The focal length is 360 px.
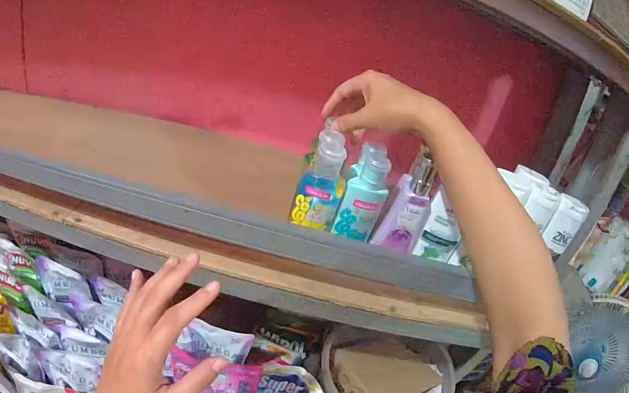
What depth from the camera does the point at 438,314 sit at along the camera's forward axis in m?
0.40

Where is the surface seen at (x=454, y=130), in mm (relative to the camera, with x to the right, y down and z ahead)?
(128, -59, 309)

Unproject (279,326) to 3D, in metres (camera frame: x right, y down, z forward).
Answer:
(-0.073, 0.290, 0.775)

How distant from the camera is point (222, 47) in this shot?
0.57 m

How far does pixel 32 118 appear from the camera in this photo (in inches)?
18.97

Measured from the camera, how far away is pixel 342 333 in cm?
64.9

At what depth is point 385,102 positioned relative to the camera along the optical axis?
348 millimetres

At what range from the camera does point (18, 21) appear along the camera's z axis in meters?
0.48

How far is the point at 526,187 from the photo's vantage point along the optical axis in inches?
15.28

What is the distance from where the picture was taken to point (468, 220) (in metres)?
0.30

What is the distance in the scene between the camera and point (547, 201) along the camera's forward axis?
0.39 metres
